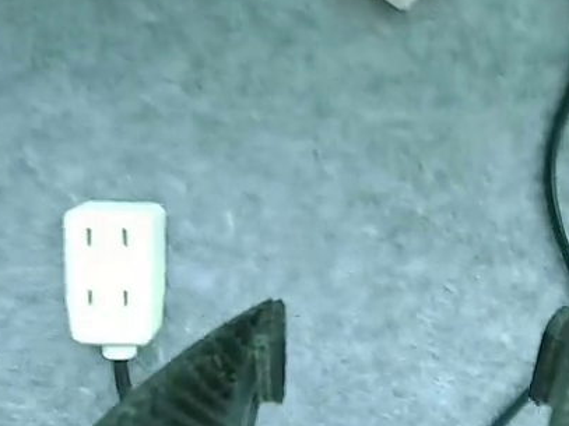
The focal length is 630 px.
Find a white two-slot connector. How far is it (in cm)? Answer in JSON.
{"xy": [115, 240], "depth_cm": 20.8}
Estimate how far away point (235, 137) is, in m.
0.228
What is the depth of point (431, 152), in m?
0.228
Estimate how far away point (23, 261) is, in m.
0.231
